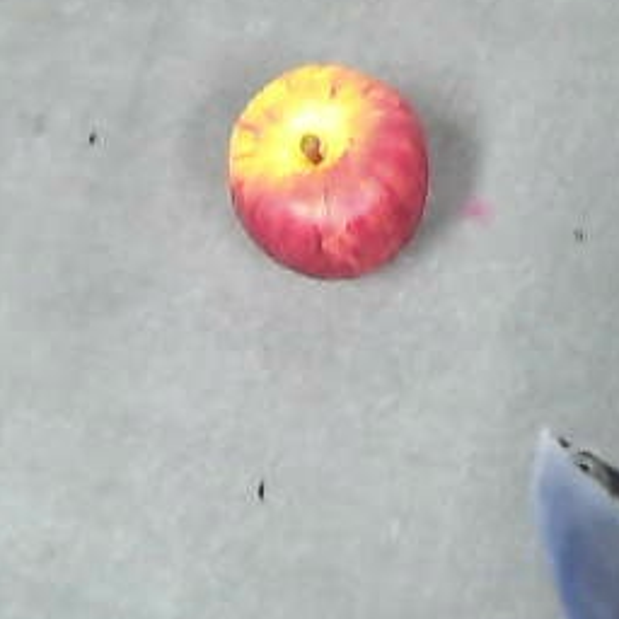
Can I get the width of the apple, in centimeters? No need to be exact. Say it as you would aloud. seven centimetres
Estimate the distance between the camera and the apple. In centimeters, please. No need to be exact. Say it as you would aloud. thirty-six centimetres
